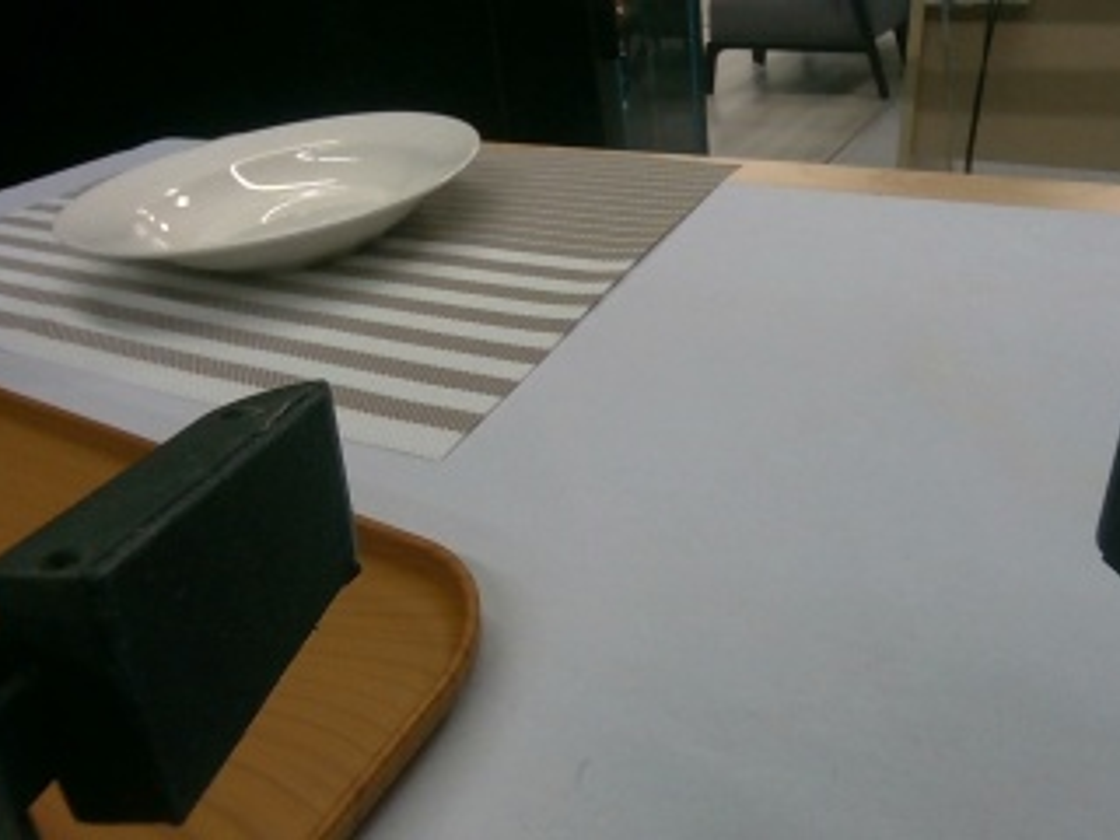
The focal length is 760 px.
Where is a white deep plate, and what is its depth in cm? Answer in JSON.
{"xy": [278, 197], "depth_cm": 45.4}
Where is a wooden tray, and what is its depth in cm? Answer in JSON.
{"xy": [26, 456], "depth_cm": 26.1}
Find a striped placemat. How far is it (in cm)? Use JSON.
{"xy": [421, 323], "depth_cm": 32.6}
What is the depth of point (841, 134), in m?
2.782
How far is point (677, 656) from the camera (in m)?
0.181
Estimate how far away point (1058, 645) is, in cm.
17.3
